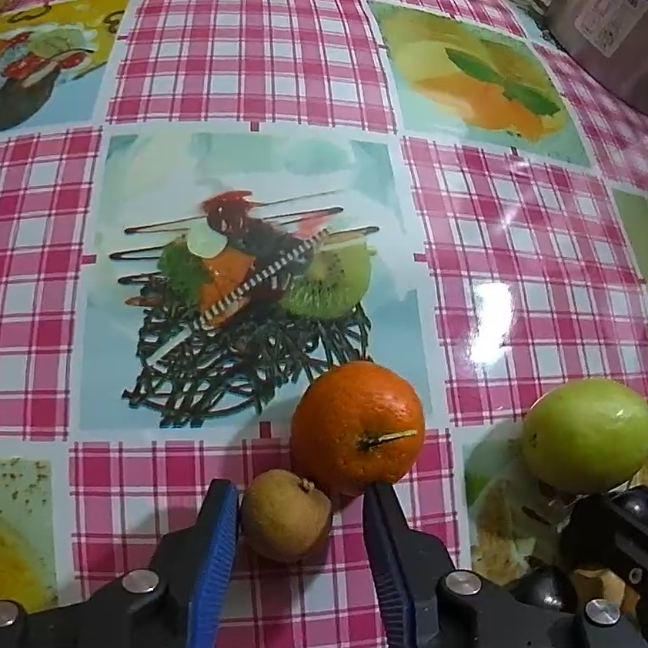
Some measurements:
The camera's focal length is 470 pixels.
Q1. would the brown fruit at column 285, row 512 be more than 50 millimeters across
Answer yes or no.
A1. No.

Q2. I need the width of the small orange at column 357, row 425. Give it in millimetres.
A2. About 35 millimeters.

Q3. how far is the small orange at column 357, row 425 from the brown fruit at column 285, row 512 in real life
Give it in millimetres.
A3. About 29 millimeters.

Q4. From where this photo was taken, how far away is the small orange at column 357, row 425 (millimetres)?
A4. About 119 millimeters.

